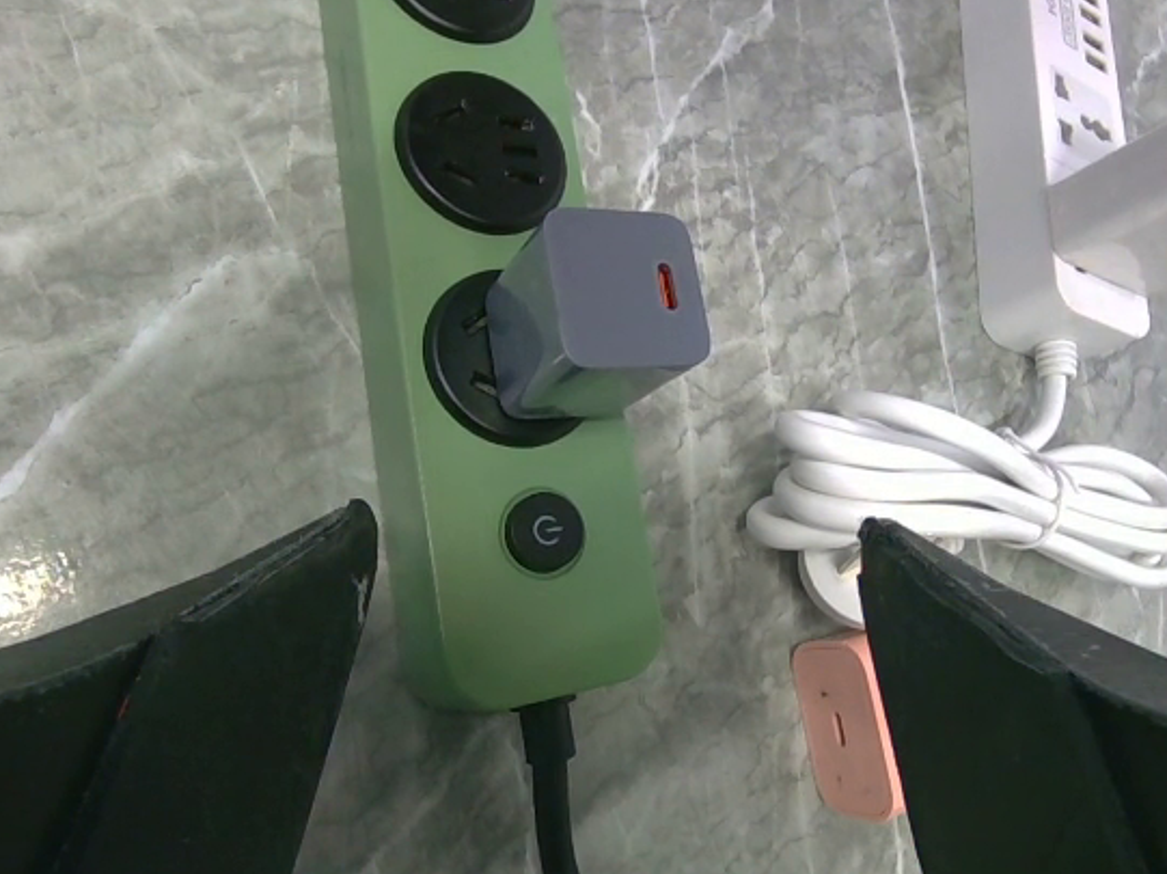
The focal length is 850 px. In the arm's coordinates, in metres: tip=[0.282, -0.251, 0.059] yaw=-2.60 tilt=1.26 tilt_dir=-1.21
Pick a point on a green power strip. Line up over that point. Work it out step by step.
Green power strip: pixel (501, 637)
Spot straight below the gripper: (576, 548)
Offset right in the image ~ -0.013 m
Offset up in the image ~ -0.017 m
Image right, in the arm's axes = (cos(yaw), sin(yaw)) = (cos(-2.60), sin(-2.60)) = (-0.857, -0.516)
Image up, in the arm's axes = (-sin(yaw), cos(yaw)) = (0.516, -0.857)
Move = offset right * image right + offset up * image up = -0.013 * (-0.857, -0.516) + (-0.017) * (0.516, -0.857) = (0.002, 0.021) m
Target = tip + move = (0.282, -0.251) + (0.002, 0.021) = (0.284, -0.230) m
Length of the move = sqrt(0.002**2 + 0.021**2) = 0.021 m
Already lined up (within 0.02 m)? 0.021 >= 0.02, so no
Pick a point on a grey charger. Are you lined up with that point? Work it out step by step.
Grey charger: pixel (596, 309)
Spot straight below the gripper: (576, 548)
Offset right in the image ~ -0.014 m (measured in the arm's xy plane; from this camera angle, the point appears right of the landing spot)
Offset up in the image ~ 0.032 m
Image right, in the arm's axes = (cos(yaw), sin(yaw)) = (cos(-2.60), sin(-2.60)) = (-0.857, -0.516)
Image up, in the arm's axes = (-sin(yaw), cos(yaw)) = (0.516, -0.857)
Move = offset right * image right + offset up * image up = -0.014 * (-0.857, -0.516) + 0.032 * (0.516, -0.857) = (0.029, -0.020) m
Target = tip + move = (0.282, -0.251) + (0.029, -0.020) = (0.311, -0.271) m
Length of the move = sqrt(0.029**2 + (-0.020)**2) = 0.035 m
Lined up (within 0.02 m)? 0.035 >= 0.02, so no
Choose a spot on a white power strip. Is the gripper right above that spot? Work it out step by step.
White power strip: pixel (1036, 16)
Spot straight below the gripper: (576, 548)
Offset right in the image ~ 0.168 m
Offset up in the image ~ 0.211 m
Image right, in the arm's axes = (cos(yaw), sin(yaw)) = (cos(-2.60), sin(-2.60)) = (-0.857, -0.516)
Image up, in the arm's axes = (-sin(yaw), cos(yaw)) = (0.516, -0.857)
Move = offset right * image right + offset up * image up = 0.168 * (-0.857, -0.516) + 0.211 * (0.516, -0.857) = (-0.035, -0.268) m
Target = tip + move = (0.282, -0.251) + (-0.035, -0.268) = (0.247, -0.519) m
Length of the move = sqrt((-0.035)**2 + (-0.268)**2) = 0.270 m
Lined up (within 0.02 m)? 0.270 >= 0.02, so no
